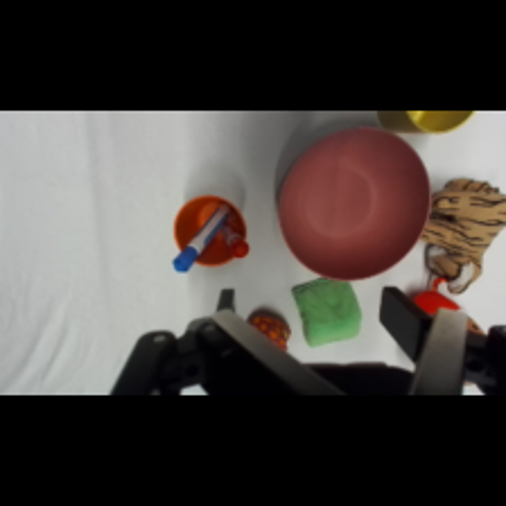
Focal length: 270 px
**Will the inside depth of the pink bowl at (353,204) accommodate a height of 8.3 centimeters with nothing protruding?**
no

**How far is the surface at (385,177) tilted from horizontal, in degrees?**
57°

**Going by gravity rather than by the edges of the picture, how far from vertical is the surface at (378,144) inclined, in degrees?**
21°

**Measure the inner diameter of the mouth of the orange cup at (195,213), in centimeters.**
7.4 centimeters

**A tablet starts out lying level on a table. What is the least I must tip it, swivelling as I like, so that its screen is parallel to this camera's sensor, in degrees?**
15°

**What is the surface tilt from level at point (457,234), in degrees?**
30°

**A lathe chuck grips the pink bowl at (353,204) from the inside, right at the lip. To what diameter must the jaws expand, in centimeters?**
15.7 centimeters

